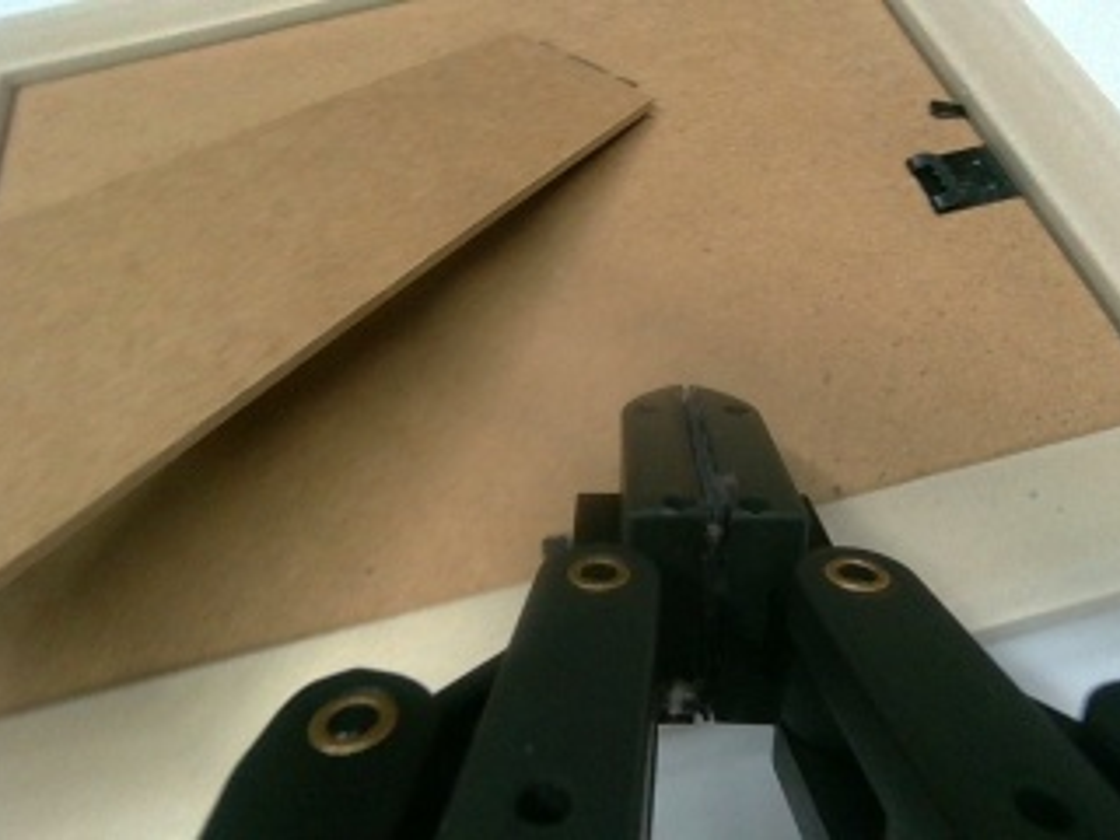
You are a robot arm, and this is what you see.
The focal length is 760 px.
1. The backing board — depth in m? Reply in plain English.
The backing board lies at roughly 0.158 m from the camera.
2. gripper aperture needed for the black turn clip in m? Reply in plain English.
A gripper closing on the black turn clip needs an opening of about 0.019 m.
3. How far does the black turn clip lie from the point of view of this shot in m? Reply in plain English.
The range from the camera to the black turn clip is 0.167 m.
